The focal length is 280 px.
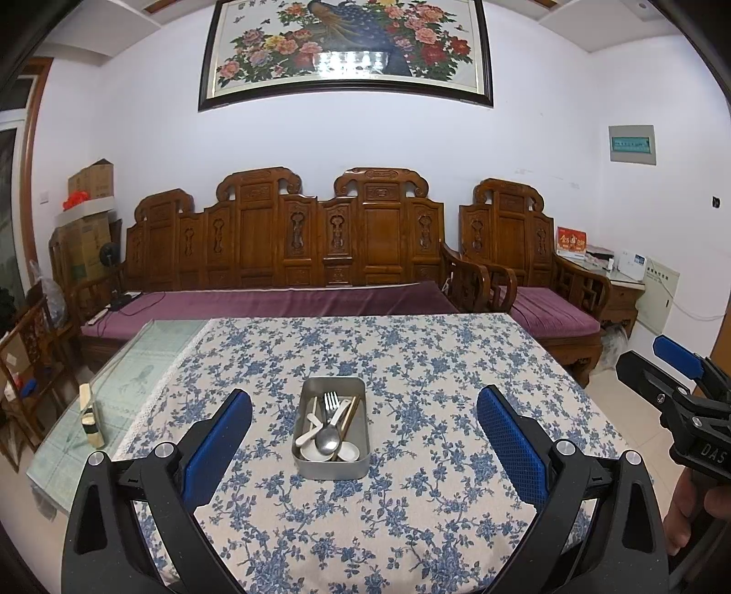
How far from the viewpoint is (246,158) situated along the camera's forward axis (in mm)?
1352

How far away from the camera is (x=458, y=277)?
126.4 centimetres

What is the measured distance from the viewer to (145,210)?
1363mm

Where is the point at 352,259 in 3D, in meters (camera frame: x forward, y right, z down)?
(1.504, -0.071, -0.277)

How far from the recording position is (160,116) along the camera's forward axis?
1147 millimetres

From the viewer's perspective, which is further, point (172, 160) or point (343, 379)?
point (172, 160)

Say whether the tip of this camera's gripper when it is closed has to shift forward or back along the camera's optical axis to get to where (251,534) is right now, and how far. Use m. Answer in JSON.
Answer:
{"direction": "forward", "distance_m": 0.149}

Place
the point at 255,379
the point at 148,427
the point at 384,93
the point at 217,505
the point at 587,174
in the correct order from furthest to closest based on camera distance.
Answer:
the point at 587,174
the point at 384,93
the point at 255,379
the point at 148,427
the point at 217,505

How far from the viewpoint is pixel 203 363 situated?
65.4cm

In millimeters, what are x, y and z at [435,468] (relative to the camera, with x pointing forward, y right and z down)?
(406, 117, 262)

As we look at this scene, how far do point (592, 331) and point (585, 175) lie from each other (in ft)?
4.064

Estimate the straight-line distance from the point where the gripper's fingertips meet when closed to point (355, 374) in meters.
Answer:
0.526

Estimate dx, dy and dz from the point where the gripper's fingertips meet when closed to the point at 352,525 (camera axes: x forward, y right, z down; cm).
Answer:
(18.3, -1.8, 26.8)

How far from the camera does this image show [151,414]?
458 millimetres

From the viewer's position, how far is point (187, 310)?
3.981 ft

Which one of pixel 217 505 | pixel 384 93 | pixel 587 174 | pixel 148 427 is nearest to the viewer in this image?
pixel 217 505

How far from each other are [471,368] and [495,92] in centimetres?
169.6

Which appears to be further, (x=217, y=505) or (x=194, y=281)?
(x=194, y=281)

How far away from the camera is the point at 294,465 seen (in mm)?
408

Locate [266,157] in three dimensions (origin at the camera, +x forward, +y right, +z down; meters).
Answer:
(1.360, -0.561, -0.874)

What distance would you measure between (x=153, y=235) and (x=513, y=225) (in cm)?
229.7

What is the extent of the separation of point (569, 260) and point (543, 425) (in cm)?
143.5

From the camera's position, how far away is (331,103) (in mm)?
1254

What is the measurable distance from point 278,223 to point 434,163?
3.108 ft

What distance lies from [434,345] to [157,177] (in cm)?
192.6

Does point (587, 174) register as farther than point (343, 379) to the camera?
Yes

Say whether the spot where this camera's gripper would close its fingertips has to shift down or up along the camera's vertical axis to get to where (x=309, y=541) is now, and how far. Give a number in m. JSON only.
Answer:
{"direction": "down", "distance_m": 0.281}
